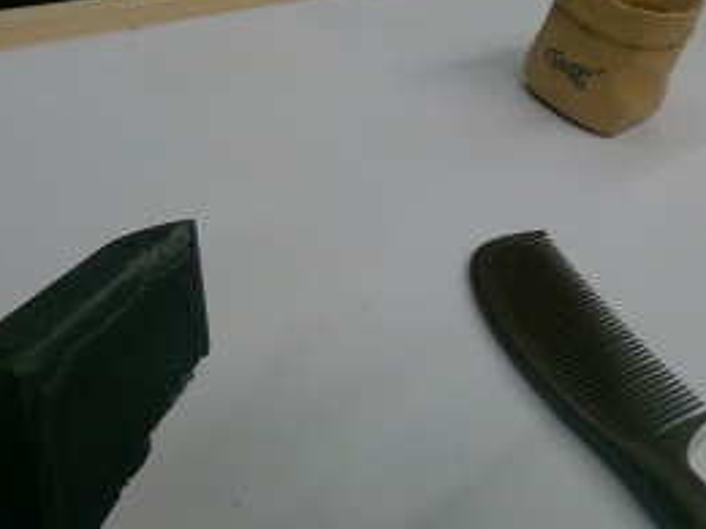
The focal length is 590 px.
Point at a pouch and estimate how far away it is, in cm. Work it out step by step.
Pixel: (612, 47)
Endpoints: (552, 1), (678, 59)
Apparent span = √((678 − 552)² + (59 − 1)²) = 139 px
Real span ≈ 7.6 cm
Depth = focal length × real span / apparent span = 590 × 7.6 / 139 = 32.3 cm
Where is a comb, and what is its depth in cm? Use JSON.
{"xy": [601, 373], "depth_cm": 22.0}
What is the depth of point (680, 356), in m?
0.238
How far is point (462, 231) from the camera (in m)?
0.272
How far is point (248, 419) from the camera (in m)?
0.192
